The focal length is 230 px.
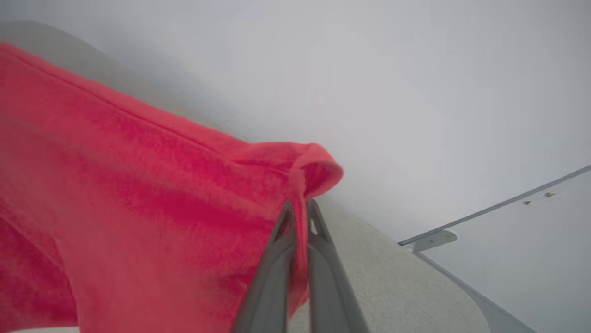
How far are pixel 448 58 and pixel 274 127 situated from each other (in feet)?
1.08

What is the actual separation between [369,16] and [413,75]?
9.9 centimetres

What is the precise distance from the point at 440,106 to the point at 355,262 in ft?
0.86

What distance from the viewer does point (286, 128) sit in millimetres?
490

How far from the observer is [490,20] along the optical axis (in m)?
0.24

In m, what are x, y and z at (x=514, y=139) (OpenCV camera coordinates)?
(0.314, -0.038, 0.316)

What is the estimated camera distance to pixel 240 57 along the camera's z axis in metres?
0.40

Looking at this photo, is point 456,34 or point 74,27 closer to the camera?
point 456,34

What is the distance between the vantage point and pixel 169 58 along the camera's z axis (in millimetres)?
474

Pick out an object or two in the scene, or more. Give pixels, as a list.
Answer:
- grey ledge [522, 197]
- garment [152, 194]

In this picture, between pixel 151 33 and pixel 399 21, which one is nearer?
pixel 399 21

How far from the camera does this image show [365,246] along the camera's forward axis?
1.213ft

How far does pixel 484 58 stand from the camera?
26.3 cm

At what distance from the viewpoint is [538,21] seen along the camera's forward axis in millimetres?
218

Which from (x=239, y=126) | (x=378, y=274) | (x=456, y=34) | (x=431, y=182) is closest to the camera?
(x=456, y=34)

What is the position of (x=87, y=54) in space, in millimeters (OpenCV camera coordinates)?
(-483, -261, 512)

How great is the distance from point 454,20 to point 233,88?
0.37 metres

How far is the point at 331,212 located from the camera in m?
0.39
